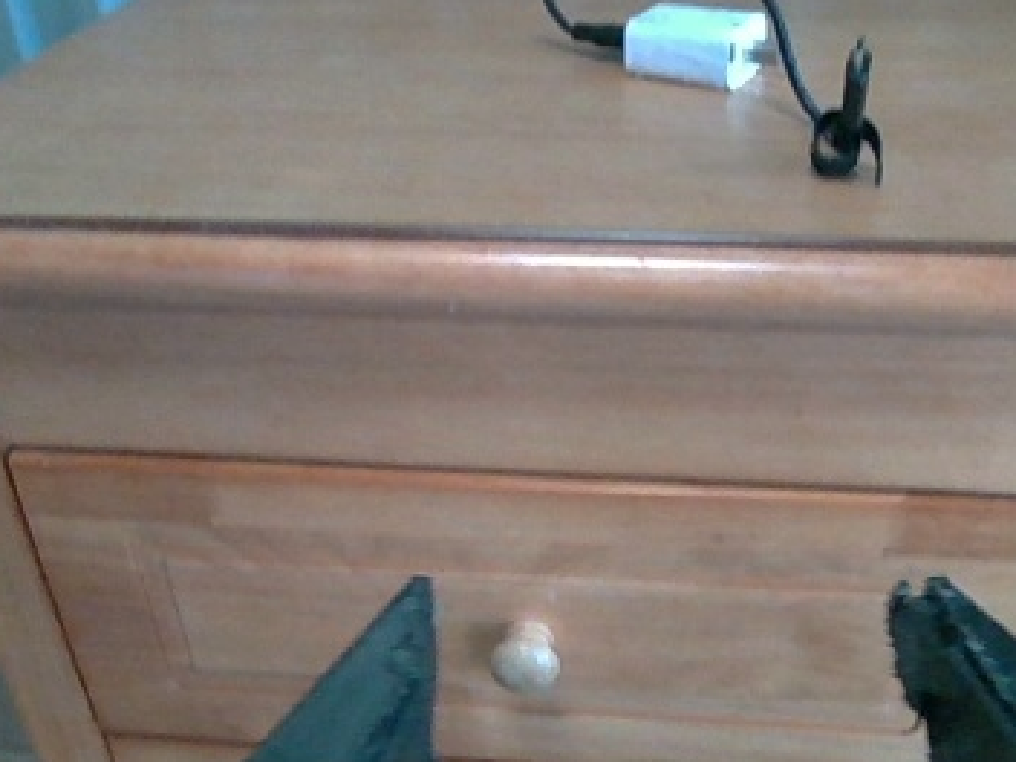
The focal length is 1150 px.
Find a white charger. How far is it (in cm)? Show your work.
Position in the image: (691, 44)
Edge pixels: (623, 38), (761, 52)
Apparent size = √((761 − 623)² + (52 − 38)²) = 139 px
Actual size ≈ 5.5 cm
Distance = focal length × actual size ÷ apparent size = 1150 × 5.5 ÷ 139 = 45.5 cm
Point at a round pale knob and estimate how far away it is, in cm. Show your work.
Position in the image: (523, 659)
Edge pixels: (525, 622), (525, 694)
Apparent size = 694 − 622 = 72 px
Actual size ≈ 2.7 cm
Distance = focal length × actual size ÷ apparent size = 1150 × 2.7 ÷ 72 = 43.1 cm
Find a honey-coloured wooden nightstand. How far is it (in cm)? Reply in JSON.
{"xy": [318, 290], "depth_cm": 34.6}
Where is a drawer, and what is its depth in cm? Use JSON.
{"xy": [711, 622], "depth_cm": 41.8}
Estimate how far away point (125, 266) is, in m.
0.35
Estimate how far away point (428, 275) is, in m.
0.34
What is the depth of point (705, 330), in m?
0.35
